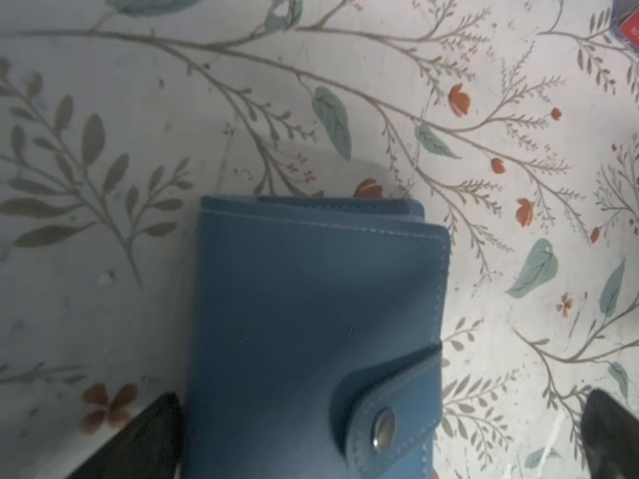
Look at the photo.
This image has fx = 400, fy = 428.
The photo places the card holder located at [303, 309] at a depth of 9.9 cm.
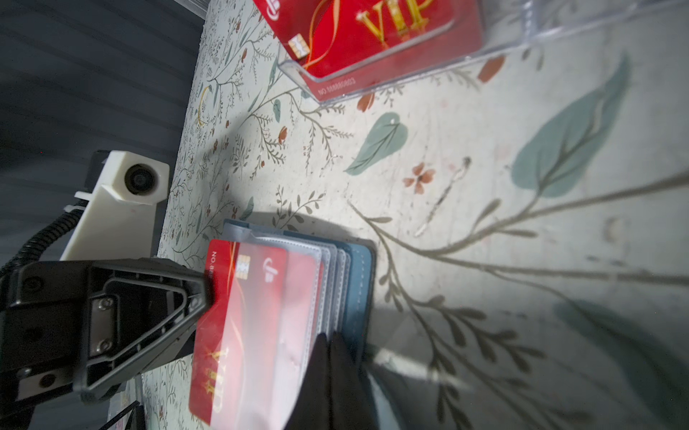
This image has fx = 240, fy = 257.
The photo places the card holder located at [360, 283] at a depth of 9.4 cm.
